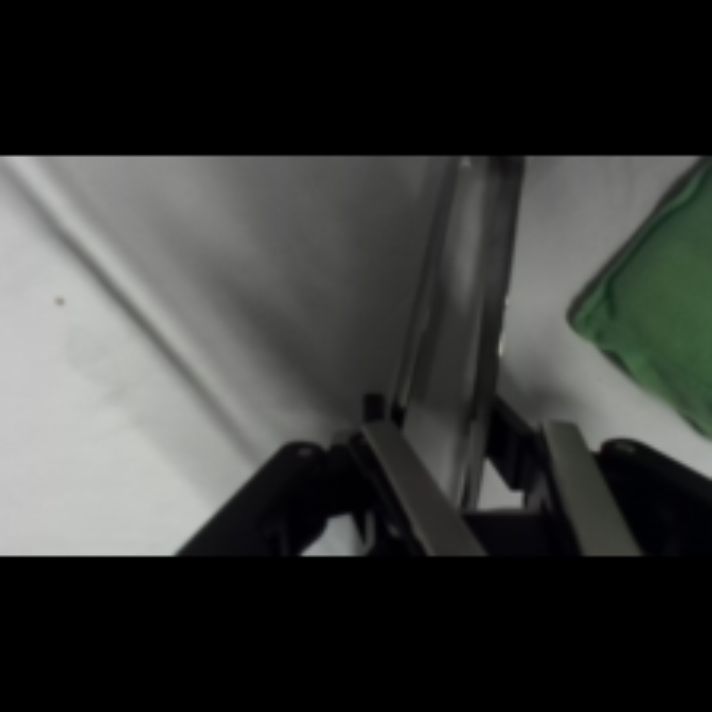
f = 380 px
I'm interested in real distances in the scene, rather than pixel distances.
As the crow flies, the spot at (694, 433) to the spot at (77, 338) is 27 centimetres.
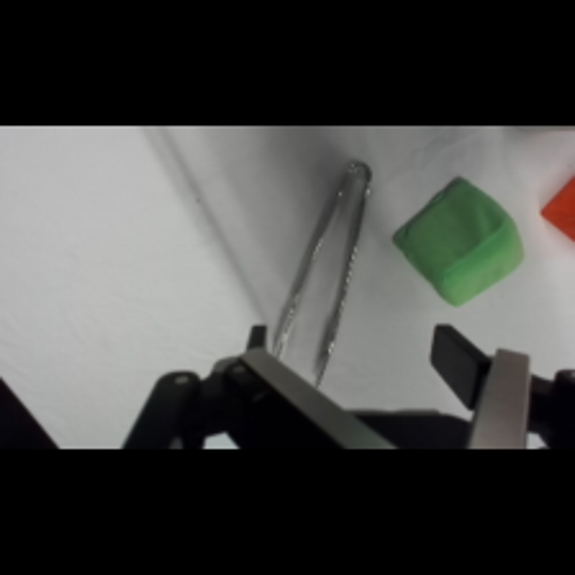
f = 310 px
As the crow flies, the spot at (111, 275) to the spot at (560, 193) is 47 centimetres.
